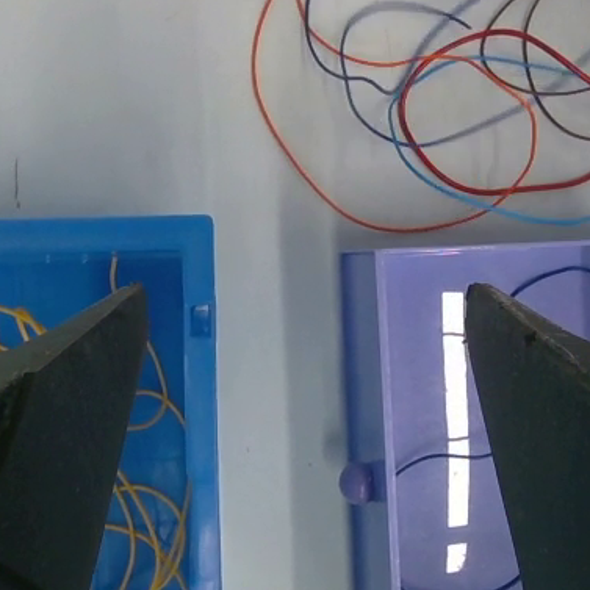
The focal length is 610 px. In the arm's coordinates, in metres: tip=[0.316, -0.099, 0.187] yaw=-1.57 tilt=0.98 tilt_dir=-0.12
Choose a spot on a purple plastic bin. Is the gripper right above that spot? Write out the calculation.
Purple plastic bin: pixel (432, 536)
Spot straight below the gripper: (253, 292)
Error right in the picture ≈ 0.097 m
Error up in the picture ≈ -0.133 m
Picture right, in the arm's axes = (cos(yaw), sin(yaw)) = (cos(-1.57), sin(-1.57)) = (0.001, -1.000)
Picture up, in the arm's axes = (-sin(yaw), cos(yaw)) = (1.000, 0.001)
Move = error right * picture right + error up * picture up = 0.097 * (0.001, -1.000) + (-0.133) * (1.000, 0.001) = (-0.133, -0.097) m
Goal = tip + move = (0.316, -0.099) + (-0.133, -0.097) = (0.183, -0.196) m
Length of the move = sqrt((-0.133)^2 + (-0.097)^2) = 0.165 m
Lined up (within 0.02 m)? 0.165 >= 0.02, so no
